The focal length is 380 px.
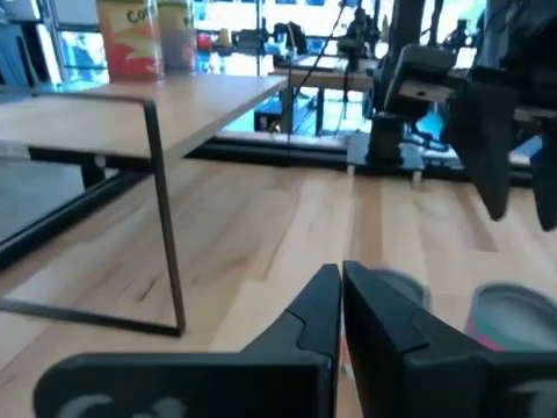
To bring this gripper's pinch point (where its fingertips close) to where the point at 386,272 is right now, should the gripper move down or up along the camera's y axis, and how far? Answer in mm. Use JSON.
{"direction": "down", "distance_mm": 29}

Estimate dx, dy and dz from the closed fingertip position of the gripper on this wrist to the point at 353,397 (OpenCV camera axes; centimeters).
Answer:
(3.4, 11.0, 14.5)

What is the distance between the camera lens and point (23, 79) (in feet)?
11.65

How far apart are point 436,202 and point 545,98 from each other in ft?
1.01

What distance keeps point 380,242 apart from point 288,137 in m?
0.35

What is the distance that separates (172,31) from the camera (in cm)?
52.6

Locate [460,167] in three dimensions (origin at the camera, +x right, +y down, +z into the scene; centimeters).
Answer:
(30.0, -6.8, 60.1)

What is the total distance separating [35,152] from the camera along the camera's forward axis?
25.5 cm

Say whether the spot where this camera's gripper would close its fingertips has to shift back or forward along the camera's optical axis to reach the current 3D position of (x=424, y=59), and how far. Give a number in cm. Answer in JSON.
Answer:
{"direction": "forward", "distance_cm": 12.8}

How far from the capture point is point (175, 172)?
0.63 meters

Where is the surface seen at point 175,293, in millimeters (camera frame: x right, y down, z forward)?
(-76, 63, 286)

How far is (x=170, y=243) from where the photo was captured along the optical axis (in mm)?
267

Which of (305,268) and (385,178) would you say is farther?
(385,178)

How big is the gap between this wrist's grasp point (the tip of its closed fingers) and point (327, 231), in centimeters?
35.1

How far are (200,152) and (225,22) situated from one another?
10.388ft

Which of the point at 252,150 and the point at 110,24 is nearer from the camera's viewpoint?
the point at 110,24

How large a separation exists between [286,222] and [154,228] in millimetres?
158

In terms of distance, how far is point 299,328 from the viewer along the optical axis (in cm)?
6.7

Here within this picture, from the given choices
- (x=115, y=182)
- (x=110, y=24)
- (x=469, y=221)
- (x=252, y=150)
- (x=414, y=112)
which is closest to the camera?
(x=414, y=112)

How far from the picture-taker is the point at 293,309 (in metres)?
0.07

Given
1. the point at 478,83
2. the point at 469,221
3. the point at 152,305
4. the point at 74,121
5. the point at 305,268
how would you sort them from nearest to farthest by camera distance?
the point at 478,83 → the point at 74,121 → the point at 152,305 → the point at 305,268 → the point at 469,221

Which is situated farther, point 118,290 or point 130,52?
point 130,52

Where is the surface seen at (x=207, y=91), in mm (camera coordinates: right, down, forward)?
(-83, -138, 448)

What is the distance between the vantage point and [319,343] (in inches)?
2.39

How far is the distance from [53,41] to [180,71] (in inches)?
157.05

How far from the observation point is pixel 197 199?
0.54m

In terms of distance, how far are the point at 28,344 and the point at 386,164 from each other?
510 millimetres
